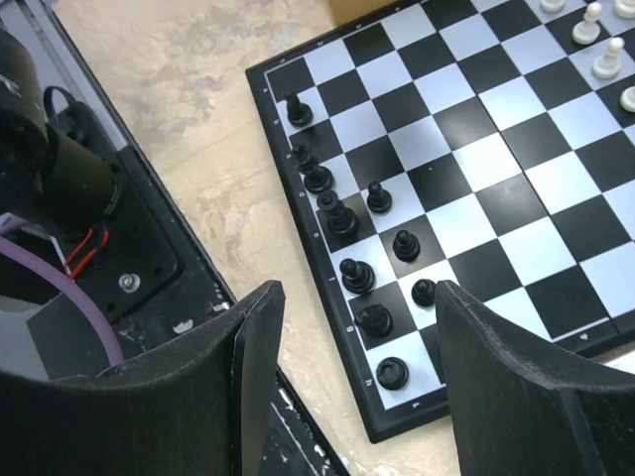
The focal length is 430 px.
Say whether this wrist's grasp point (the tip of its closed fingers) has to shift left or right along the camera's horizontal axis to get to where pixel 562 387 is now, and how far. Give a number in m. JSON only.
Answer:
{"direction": "right", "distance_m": 0.017}

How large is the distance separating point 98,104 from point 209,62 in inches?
4.12

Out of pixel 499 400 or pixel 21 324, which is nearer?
pixel 499 400

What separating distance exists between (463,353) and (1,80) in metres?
0.263

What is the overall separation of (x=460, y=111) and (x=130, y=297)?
0.834ft

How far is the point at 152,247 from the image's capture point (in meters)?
0.315

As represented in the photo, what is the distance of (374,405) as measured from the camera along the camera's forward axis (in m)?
0.230

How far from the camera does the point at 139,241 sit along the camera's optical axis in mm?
320

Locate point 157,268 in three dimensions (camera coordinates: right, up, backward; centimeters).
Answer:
(-10.9, -2.1, -30.9)

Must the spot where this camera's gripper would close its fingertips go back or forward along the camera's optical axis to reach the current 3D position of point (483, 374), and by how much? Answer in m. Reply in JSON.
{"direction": "back", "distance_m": 0.062}

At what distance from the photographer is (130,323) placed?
306 millimetres

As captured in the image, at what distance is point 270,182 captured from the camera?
0.318 metres

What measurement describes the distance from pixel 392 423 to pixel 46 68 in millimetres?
442

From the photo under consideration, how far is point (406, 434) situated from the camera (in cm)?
23.4

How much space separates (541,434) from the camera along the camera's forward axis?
0.058m

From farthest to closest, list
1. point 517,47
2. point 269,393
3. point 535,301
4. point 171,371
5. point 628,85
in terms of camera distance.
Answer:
point 517,47 > point 628,85 > point 535,301 > point 269,393 > point 171,371

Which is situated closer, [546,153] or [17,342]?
[546,153]

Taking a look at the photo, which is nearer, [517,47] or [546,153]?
[546,153]

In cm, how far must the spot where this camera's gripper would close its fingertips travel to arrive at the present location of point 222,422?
7.3

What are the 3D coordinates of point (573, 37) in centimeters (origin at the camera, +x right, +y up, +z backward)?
(16.7, 13.2, -26.5)

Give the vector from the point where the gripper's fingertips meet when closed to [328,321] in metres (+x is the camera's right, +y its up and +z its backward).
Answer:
(-0.007, -0.032, -0.108)

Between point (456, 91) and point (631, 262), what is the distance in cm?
14.9

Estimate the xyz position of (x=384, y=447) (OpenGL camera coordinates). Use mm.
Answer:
(38, -118, -236)

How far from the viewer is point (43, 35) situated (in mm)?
452

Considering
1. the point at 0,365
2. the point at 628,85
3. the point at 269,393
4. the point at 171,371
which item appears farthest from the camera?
the point at 0,365

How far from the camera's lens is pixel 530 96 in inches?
10.34

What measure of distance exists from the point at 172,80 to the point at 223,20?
0.234ft
